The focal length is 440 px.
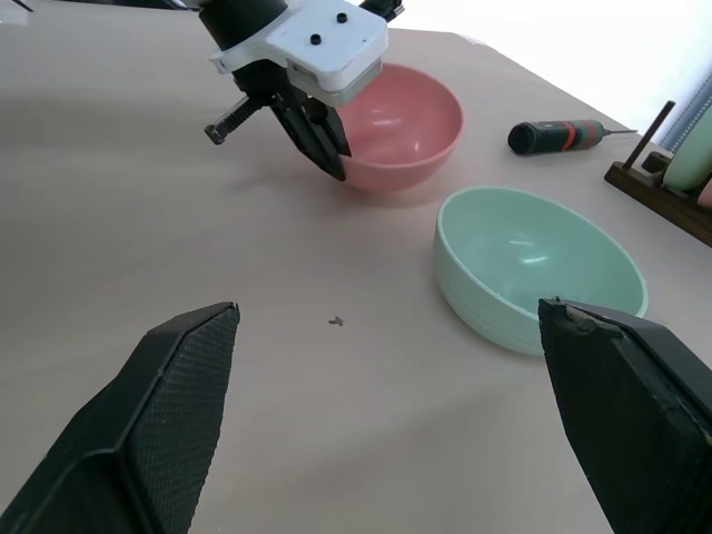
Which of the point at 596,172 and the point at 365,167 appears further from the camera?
the point at 596,172

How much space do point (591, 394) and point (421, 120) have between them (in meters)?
0.344

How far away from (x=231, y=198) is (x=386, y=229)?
0.117 metres

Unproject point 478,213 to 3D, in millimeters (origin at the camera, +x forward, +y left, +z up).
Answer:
(312, -92, 38)

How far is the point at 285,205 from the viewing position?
0.328 metres

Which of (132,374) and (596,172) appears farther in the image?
(596,172)

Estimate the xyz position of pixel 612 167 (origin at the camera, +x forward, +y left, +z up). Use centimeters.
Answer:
(49.2, -29.8, 11.3)

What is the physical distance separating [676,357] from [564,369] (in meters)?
0.023

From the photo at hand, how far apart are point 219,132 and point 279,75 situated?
0.223 feet

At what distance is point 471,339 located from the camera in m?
0.271

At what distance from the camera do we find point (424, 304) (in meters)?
0.286

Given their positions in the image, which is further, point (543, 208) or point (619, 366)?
point (543, 208)

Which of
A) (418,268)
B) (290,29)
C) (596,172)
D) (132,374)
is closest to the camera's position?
(132,374)

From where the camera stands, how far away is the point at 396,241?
1.067 feet

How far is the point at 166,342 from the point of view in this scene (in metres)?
0.074

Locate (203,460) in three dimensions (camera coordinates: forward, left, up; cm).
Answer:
(7.8, 2.6, -3.5)

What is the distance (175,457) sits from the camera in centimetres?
6.7

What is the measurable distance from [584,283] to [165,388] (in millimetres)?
314

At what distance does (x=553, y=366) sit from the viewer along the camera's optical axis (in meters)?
0.092

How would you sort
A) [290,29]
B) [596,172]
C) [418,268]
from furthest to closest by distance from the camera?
[596,172] → [418,268] → [290,29]

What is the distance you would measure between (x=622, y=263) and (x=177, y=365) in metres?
0.304

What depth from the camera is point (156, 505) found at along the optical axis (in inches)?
2.41

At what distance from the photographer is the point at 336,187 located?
14.11 inches
